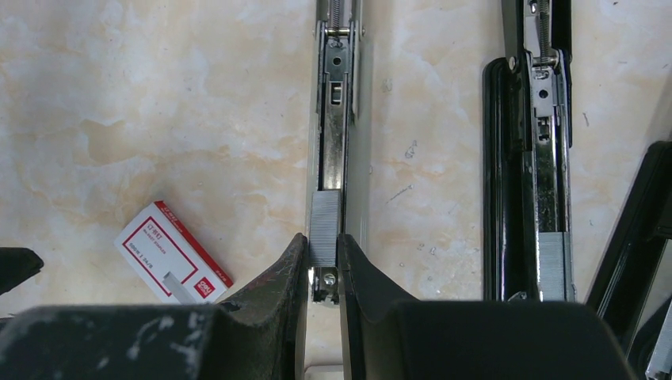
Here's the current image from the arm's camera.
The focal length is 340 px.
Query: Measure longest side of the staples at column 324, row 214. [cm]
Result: Looks like 3.4cm.
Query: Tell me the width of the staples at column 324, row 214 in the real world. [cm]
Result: It measures about 1.3cm.
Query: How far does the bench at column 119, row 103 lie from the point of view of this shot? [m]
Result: 0.212m from the camera.
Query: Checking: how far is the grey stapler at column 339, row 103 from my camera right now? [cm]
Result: Close to 16.6cm.
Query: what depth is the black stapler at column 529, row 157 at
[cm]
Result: The depth is 15.8cm.
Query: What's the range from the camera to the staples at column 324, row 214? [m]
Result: I'd say 0.154m.
